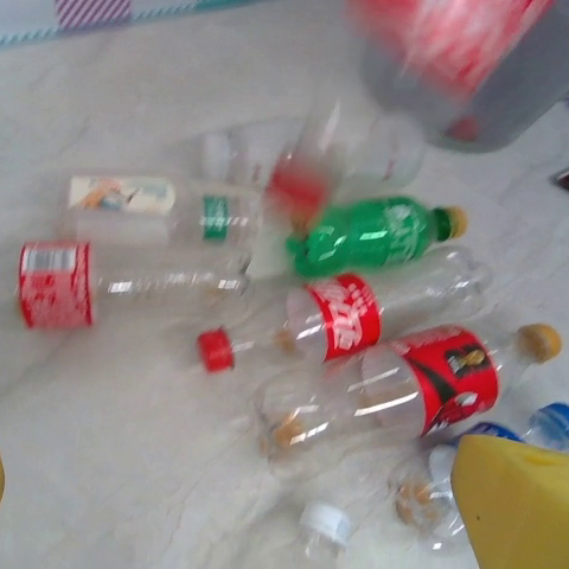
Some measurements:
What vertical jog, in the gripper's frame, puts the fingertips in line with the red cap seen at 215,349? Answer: The TCP, moving up or down in the gripper frame to center on the red cap seen at 215,349, needs to go 107 mm down.
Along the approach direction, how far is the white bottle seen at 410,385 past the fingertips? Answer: The axial distance from the jaws to the white bottle seen at 410,385 is 177 mm.
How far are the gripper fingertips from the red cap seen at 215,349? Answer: The red cap seen at 215,349 is located 228 mm from the end effector's fingertips.
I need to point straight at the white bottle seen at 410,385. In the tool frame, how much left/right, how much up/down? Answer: To center the white bottle seen at 410,385 on the tool axis, the gripper moves 123 mm right and 120 mm down.
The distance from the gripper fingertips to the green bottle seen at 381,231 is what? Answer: The separation between the fingertips and the green bottle seen at 381,231 measures 319 mm.
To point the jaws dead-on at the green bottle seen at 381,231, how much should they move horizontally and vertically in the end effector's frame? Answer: The alignment correction needed for the green bottle seen at 381,231 in the tool frame is 127 mm right and 53 mm down.
